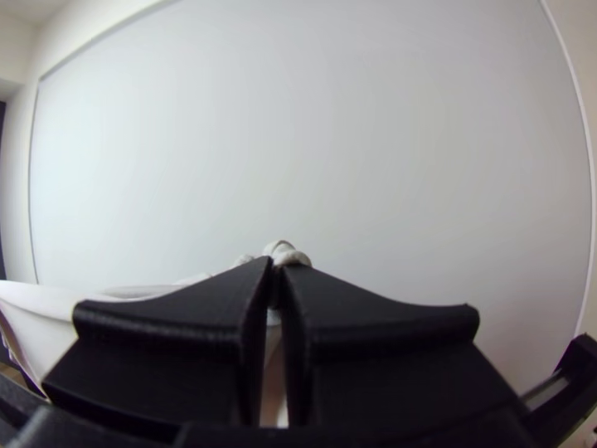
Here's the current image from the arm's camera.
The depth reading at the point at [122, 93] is 62.0 centimetres.
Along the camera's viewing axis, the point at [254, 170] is 56.0 centimetres out.
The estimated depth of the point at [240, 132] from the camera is 56.2 centimetres.
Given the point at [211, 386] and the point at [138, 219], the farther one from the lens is the point at [138, 219].
